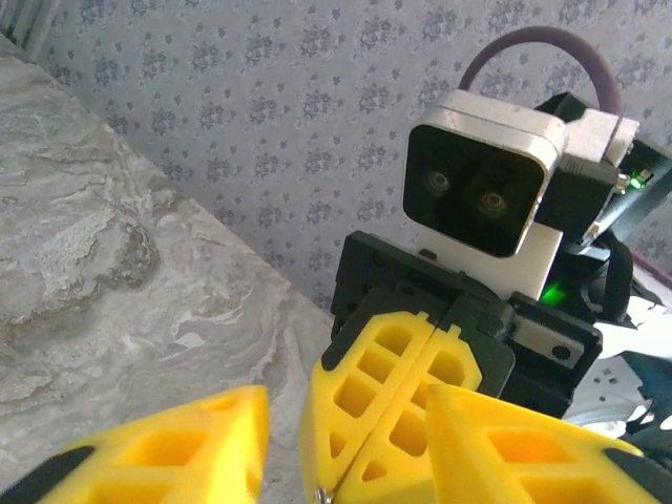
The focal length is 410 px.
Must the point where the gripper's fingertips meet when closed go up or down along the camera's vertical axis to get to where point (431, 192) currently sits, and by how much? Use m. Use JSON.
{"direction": "up", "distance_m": 0.055}

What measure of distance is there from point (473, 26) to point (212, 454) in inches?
24.47

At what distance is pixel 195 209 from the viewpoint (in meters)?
0.633

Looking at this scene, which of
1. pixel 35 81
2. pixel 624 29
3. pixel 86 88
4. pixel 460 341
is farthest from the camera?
pixel 86 88

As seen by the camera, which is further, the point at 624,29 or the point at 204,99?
the point at 204,99

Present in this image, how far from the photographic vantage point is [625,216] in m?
0.204

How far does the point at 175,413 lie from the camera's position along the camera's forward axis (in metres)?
0.075

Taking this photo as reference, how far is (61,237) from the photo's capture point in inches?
17.15

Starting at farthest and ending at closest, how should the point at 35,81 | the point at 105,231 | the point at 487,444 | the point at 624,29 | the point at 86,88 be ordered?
the point at 86,88, the point at 35,81, the point at 624,29, the point at 105,231, the point at 487,444

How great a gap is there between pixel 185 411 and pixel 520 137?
0.107 meters

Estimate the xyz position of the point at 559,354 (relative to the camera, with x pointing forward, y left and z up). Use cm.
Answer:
(15.0, -8.0, -3.7)

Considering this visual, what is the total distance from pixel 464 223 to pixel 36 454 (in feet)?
1.146

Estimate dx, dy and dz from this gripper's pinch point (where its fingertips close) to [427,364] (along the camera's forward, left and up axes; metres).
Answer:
(0.034, -0.025, 0.000)

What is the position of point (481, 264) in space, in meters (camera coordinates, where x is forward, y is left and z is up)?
(0.164, -0.056, -0.005)

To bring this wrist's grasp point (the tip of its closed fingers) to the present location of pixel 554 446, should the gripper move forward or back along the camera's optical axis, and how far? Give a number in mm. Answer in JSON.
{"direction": "back", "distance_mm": 27}

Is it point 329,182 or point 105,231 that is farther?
point 329,182

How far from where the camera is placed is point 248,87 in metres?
0.632

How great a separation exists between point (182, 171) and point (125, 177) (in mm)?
145

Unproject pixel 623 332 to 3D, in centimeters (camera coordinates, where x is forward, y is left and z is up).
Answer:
(23.6, -16.3, -4.6)

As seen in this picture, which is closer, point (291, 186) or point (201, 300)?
point (201, 300)

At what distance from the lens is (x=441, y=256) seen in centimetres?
17.3

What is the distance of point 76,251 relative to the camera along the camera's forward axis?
0.436 metres

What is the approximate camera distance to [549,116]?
0.118m

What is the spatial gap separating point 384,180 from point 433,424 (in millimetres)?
590

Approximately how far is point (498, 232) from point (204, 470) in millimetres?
111

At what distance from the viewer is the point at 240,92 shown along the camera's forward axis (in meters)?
0.637

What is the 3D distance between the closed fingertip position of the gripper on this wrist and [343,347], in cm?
3.8
